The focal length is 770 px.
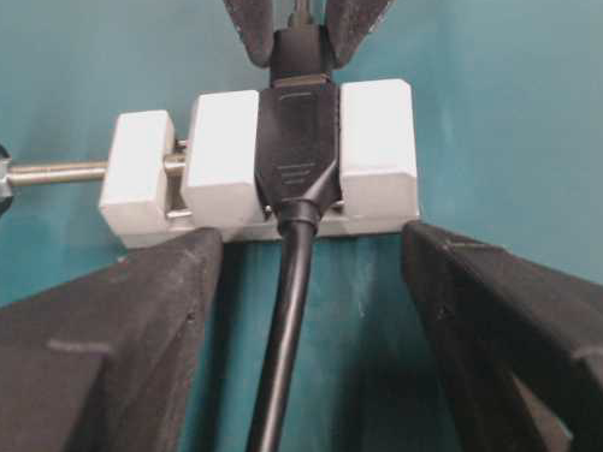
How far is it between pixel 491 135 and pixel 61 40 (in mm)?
122

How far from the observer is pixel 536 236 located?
17.1cm

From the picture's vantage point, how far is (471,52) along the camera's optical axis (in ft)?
0.638

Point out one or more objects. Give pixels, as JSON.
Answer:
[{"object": "female connector", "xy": [266, 164]}]

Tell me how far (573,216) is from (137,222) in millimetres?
96

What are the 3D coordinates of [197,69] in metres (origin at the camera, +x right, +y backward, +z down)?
(-0.028, -0.205, -0.042)

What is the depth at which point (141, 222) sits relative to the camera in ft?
0.543

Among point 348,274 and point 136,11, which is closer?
point 348,274

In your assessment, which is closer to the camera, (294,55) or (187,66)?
(294,55)

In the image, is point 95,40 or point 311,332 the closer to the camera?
point 311,332

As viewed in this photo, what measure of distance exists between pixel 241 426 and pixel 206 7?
0.380ft

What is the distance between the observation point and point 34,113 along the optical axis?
0.675 feet

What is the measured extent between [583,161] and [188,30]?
0.358ft

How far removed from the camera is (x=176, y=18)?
0.213 metres

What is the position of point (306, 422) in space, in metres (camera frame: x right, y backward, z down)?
(0.001, -0.156, 0.040)

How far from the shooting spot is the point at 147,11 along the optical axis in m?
0.215

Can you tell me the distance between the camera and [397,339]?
0.160 m

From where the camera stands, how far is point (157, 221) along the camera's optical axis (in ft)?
0.547
